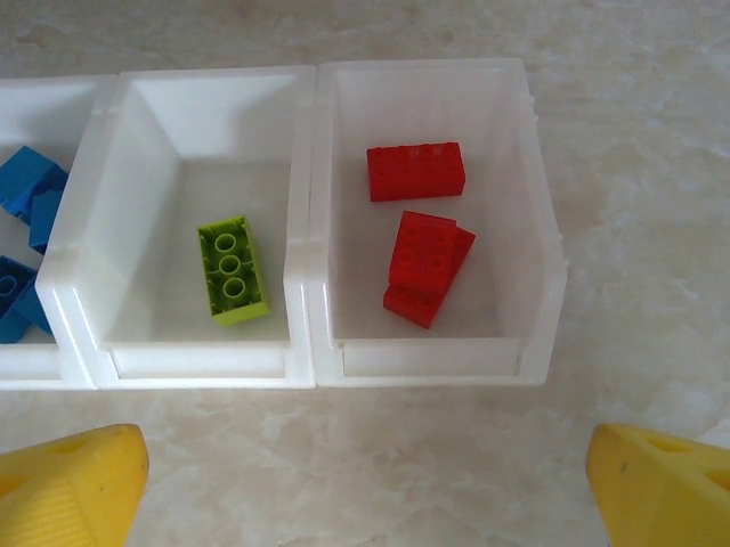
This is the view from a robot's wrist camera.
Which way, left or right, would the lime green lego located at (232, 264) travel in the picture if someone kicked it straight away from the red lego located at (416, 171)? Left.
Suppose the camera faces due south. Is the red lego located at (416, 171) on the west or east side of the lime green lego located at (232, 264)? West.
